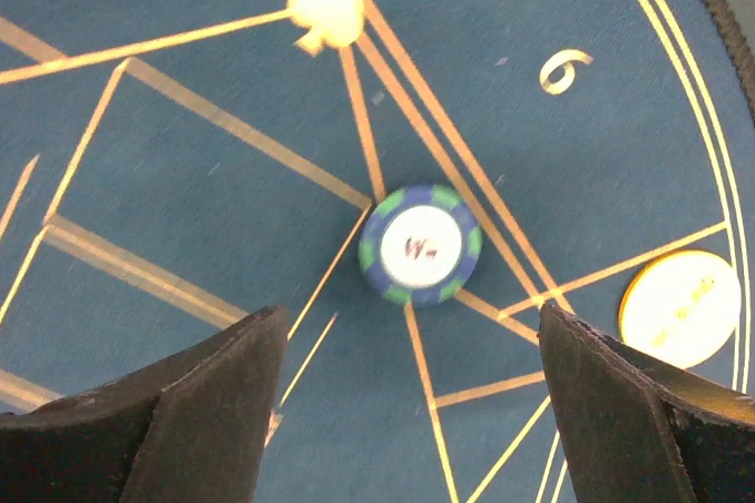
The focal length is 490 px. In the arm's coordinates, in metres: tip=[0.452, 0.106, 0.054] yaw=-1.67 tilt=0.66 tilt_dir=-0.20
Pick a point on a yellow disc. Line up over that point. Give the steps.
Yellow disc: pixel (678, 313)
Spot straight below the gripper: (401, 313)
Gap right in the image ≈ 0.111 m
Gap up in the image ≈ -0.002 m
Image right, in the arm's axes = (cos(yaw), sin(yaw)) = (cos(-1.67), sin(-1.67)) = (-0.099, -0.995)
Image up, in the arm's axes = (-sin(yaw), cos(yaw)) = (0.995, -0.099)
Move = gap right × image right + gap up × image up = 0.111 × (-0.099, -0.995) + (-0.002) × (0.995, -0.099) = (-0.013, -0.110) m
Goal = tip + move = (0.452, 0.106) + (-0.013, -0.110) = (0.439, -0.004) m
Length of the move = √((-0.013)² + (-0.110)²) = 0.111 m
Lined up before the move (within 0.02 m)? 0.111 ≥ 0.02, so no
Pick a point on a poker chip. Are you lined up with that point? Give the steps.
Poker chip: pixel (420, 240)
Spot straight below the gripper: (401, 313)
Gap right in the image ≈ 0.005 m
Gap up in the image ≈ 0.029 m
Image right, in the arm's axes = (cos(yaw), sin(yaw)) = (cos(-1.67), sin(-1.67)) = (-0.099, -0.995)
Image up, in the arm's axes = (-sin(yaw), cos(yaw)) = (0.995, -0.099)
Move = gap right × image right + gap up × image up = 0.005 × (-0.099, -0.995) + 0.029 × (0.995, -0.099) = (0.028, -0.008) m
Goal = tip + move = (0.452, 0.106) + (0.028, -0.008) = (0.480, 0.098) m
Length of the move = √(0.028² + (-0.008)²) = 0.029 m
Lined up (within 0.02 m)? 0.029 ≥ 0.02, so no
